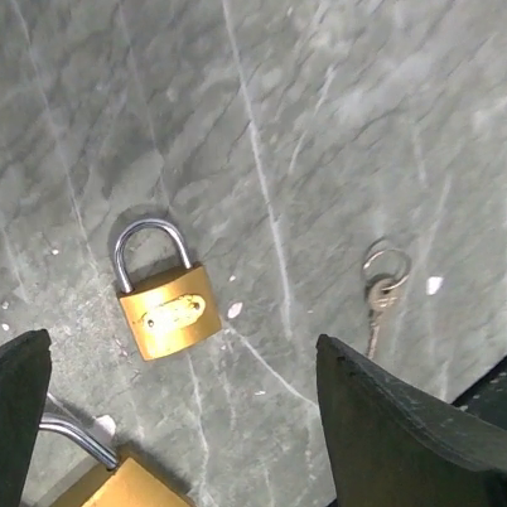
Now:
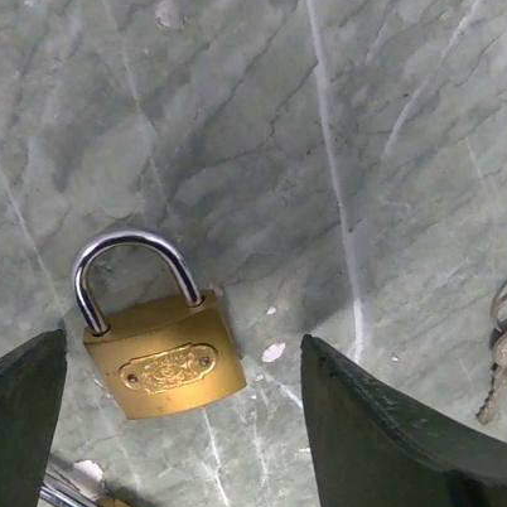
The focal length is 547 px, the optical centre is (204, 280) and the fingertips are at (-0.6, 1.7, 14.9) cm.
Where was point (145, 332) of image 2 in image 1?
[159, 287]
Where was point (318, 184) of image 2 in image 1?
[255, 191]
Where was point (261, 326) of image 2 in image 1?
[226, 289]
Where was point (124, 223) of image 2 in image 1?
[144, 217]
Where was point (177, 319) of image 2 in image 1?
[179, 277]
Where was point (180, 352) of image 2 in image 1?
[182, 300]
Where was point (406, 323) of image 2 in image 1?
[314, 284]
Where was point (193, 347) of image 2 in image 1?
[189, 296]
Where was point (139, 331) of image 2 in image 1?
[156, 287]
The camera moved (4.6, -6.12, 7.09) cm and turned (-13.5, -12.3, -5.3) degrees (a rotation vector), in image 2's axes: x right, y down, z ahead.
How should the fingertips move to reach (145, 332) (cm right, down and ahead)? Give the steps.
Match in image 1: (159, 287)
Lens distortion: small
Without the rotation = (159, 287) rotated by (13.5, 12.3, 5.3) degrees = (283, 157)
Disparity in y = 157 − 332 = -175 px
Pixels from centre = 157 − 280 = -123 px
Depth = (focal length × move down − pixels from centre × move ahead) ÷ disparity = (547 × (-6.12) − (-123) × 7.09) ÷ (-175) = (-3347.64 − (-872.07)) ÷ (-175) = -2475.57 ÷ (-175) = 14.1 cm
Right of the camera = (x − centre x) × depth ÷ focal length = (145 − 204) × 14.1 ÷ 547 = -1.5 cm
Down from the camera = (y − centre y) × depth ÷ focal length = (332 − 280) × 14.1 ÷ 547 = 1.3 cm
Offset = (right, down, depth) − fingertips = (-1.5, 1.3, 14.1) − (-0.6, 1.7, 14.9) = (-0.9, -0.4, -0.8) cm
Between the fingers? yes
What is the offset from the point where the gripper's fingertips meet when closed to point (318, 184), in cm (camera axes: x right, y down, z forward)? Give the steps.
Match in image 1: (255, 191)
Lens distortion: small
Without the rotation = (255, 191) rotated by (13.5, 12.3, 5.3) degrees = (402, 54)
Disparity in y = 54 − 184 = -130 px
Pixels from centre = 54 − 280 = -226 px
Depth = (focal length × move down − pixels from centre × move ahead) ÷ disparity = (547 × (-6.12) − (-226) × 7.09) ÷ (-130) = (-3347.64 − (-1602.34)) ÷ (-130) = -1745.3 ÷ (-130) = 13.4 cm
Right of the camera = (x − centre x) × depth ÷ focal length = (318 − 204) × 13.4 ÷ 547 = 2.8 cm
Down from the camera = (y − centre y) × depth ÷ focal length = (184 − 280) × 13.4 ÷ 547 = -2.4 cm
Offset = (right, down, depth) − fingertips = (2.8, -2.4, 13.4) − (-0.6, 1.7, 14.9) = (3.4, -4.1, -1.5) cm
Between the fingers? no
